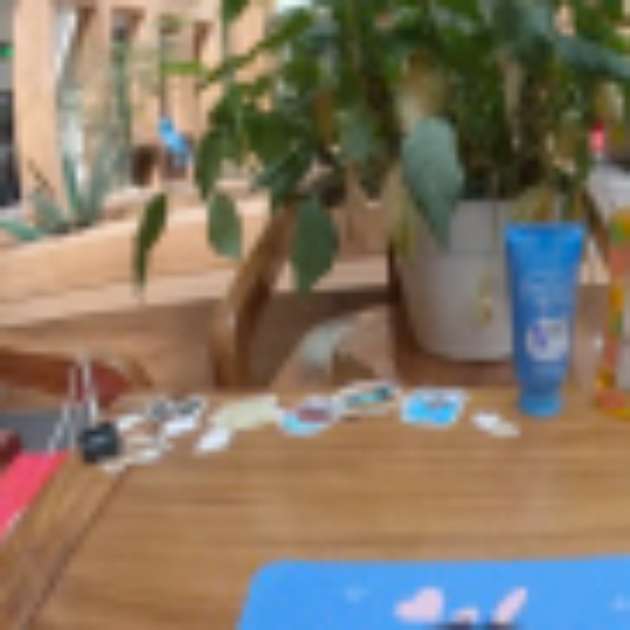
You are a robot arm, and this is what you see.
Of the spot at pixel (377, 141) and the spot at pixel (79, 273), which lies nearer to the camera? the spot at pixel (377, 141)
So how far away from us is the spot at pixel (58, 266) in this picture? 2.44 m
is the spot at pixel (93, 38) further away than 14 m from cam no
